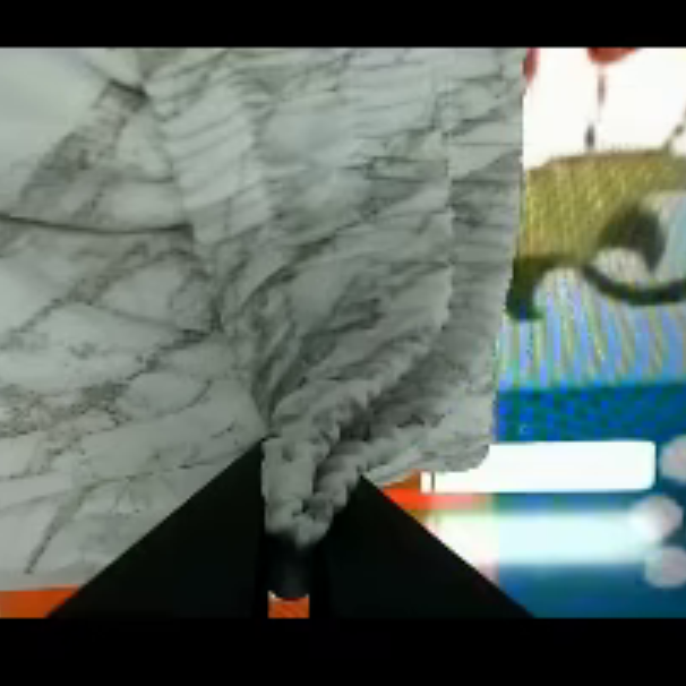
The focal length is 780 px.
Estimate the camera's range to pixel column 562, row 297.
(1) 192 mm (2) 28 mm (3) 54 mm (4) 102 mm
(1) 192 mm
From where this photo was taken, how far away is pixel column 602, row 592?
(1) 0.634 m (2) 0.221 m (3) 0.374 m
(2) 0.221 m
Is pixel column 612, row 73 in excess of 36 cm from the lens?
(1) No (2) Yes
(1) No
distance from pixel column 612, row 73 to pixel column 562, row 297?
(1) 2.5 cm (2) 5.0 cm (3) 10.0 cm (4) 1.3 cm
(2) 5.0 cm
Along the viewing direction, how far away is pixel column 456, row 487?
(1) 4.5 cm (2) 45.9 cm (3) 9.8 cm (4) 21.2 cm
(4) 21.2 cm
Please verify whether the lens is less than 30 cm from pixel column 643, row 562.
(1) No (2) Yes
(2) Yes
